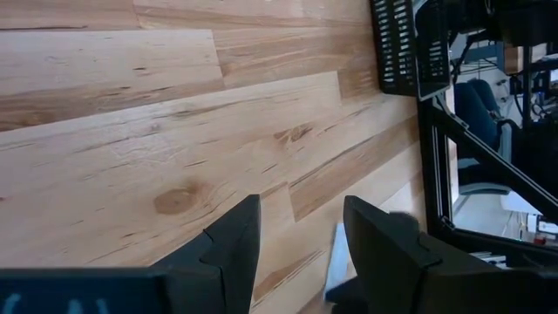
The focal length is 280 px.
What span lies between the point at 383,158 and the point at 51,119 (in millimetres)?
357

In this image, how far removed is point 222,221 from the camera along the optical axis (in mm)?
78

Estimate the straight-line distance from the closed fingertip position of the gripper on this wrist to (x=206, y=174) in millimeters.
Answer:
117

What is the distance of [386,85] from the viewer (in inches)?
14.25

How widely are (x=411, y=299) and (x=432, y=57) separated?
42.6 centimetres

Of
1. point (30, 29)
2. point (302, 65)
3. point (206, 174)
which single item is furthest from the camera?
point (302, 65)

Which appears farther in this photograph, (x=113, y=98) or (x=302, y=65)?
(x=302, y=65)

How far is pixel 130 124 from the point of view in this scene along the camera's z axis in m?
0.171

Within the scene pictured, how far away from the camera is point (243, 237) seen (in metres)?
0.071

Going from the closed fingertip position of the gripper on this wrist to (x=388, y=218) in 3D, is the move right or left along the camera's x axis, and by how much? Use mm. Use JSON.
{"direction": "right", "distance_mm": 21}

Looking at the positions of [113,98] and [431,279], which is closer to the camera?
[431,279]

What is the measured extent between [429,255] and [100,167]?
0.170m

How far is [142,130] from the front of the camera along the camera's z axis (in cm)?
17.5

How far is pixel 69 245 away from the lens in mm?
153

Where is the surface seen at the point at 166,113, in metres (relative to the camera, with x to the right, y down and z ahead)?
(-0.076, -0.030, 0.185)

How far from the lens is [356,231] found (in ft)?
0.297

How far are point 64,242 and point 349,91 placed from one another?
290 mm

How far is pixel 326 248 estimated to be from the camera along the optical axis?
0.311m

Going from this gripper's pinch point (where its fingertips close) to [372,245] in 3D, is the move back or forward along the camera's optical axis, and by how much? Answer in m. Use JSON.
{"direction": "back", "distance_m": 0.030}

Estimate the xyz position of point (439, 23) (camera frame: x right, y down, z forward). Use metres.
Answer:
(0.219, -0.187, 0.386)

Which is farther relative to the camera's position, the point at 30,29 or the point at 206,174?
the point at 206,174

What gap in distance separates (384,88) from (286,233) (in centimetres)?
22.9

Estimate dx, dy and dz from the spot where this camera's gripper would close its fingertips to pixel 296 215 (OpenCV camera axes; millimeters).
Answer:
(4, 35, 166)

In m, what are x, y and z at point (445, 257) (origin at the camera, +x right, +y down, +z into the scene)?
(0.035, 0.021, 0.060)

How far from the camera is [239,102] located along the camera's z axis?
0.733 feet

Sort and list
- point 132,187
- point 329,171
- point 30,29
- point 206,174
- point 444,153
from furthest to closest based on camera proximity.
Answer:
point 444,153
point 329,171
point 206,174
point 132,187
point 30,29

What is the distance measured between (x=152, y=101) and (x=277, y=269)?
18.0cm
